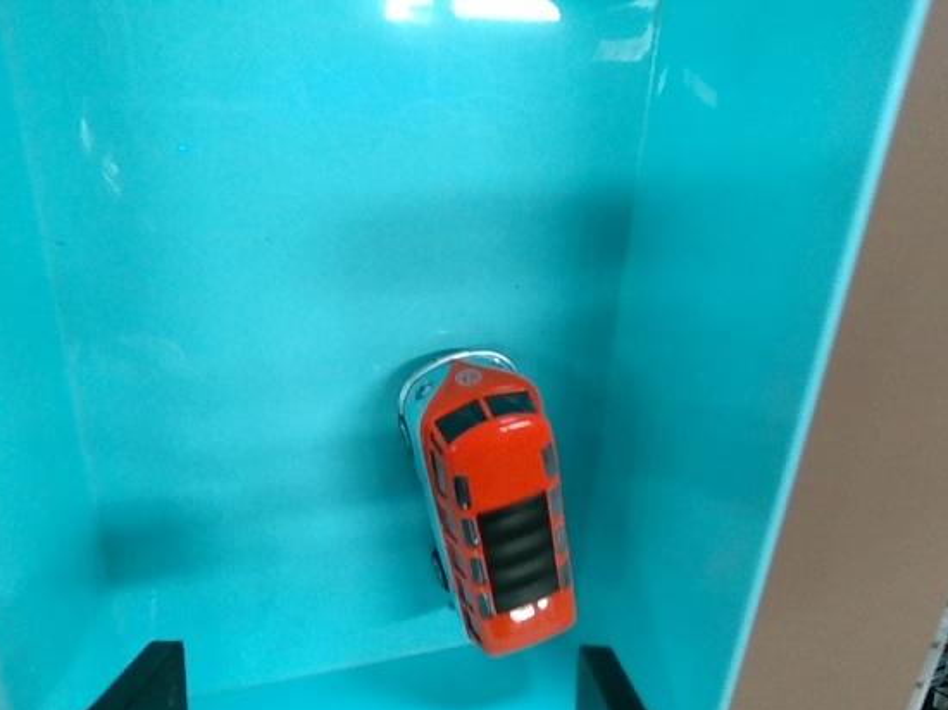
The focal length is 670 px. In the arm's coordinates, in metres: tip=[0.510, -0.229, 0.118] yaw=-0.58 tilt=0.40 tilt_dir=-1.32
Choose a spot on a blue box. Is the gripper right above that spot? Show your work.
Blue box: pixel (180, 231)
Going straight down, the gripper lands at: (312, 458)
Offset right in the image ~ -0.039 m
Offset up in the image ~ 0.092 m
Image right, in the arm's axes = (cos(yaw), sin(yaw)) = (cos(-0.58), sin(-0.58)) = (0.836, -0.548)
Image up, in the arm's axes = (-sin(yaw), cos(yaw)) = (0.548, 0.836)
Move = offset right * image right + offset up * image up = -0.039 * (0.836, -0.548) + 0.092 * (0.548, 0.836) = (0.018, 0.098) m
New position = tip + move = (0.510, -0.229) + (0.018, 0.098) = (0.528, -0.131) m
Distance to move = sqrt(0.018**2 + 0.098**2) = 0.100 m
Lined up (within 0.02 m)? 0.100 >= 0.02, so no
